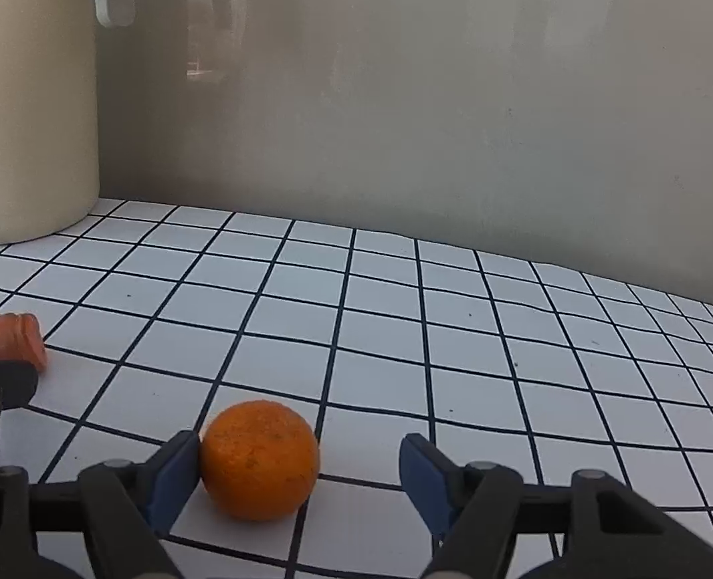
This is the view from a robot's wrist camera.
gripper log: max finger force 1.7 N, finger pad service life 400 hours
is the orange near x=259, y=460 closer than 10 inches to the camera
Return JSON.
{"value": true}
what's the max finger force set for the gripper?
The max finger force is 1.7 N.
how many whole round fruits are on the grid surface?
There is one round fruit on the grid surface.
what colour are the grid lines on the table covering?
Black
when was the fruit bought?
I can't tell from the photo when the fruit was bought.
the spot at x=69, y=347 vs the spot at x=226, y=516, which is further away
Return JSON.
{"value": "spot at x=69, y=347"}
